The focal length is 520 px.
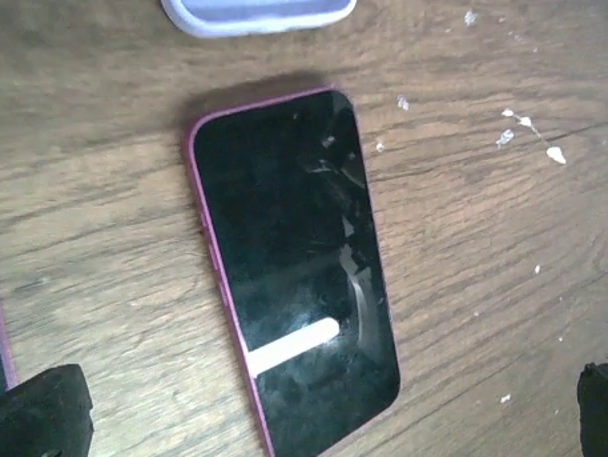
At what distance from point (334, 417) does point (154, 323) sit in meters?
0.090

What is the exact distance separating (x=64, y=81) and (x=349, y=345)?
0.486 feet

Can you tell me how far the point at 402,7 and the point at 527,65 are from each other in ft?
0.319

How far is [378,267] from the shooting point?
0.229m

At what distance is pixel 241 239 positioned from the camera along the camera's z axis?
7.53 inches

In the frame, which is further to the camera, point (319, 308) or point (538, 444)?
point (538, 444)

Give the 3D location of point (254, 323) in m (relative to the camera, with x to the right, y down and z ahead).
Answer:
(-0.018, 0.035, 0.199)

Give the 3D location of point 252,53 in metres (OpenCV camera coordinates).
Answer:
(-0.019, -0.065, 0.192)

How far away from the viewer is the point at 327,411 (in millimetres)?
223

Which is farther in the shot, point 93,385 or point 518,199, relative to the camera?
point 518,199

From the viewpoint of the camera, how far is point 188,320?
19.1 cm

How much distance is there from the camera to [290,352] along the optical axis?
210 mm

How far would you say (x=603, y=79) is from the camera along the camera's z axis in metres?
0.326

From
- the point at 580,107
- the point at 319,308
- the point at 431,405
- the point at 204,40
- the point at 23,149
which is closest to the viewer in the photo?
the point at 23,149

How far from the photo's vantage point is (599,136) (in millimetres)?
331

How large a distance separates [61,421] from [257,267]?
0.111 metres

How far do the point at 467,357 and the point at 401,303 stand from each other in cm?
6.3

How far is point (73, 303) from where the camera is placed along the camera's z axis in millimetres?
170

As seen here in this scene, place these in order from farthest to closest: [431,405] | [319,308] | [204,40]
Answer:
1. [431,405]
2. [319,308]
3. [204,40]

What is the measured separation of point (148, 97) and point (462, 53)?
0.158 m

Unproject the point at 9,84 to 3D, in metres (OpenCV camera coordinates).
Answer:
(-0.085, -0.042, 0.152)

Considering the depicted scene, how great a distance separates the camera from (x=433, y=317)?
0.262 m

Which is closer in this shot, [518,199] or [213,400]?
[213,400]
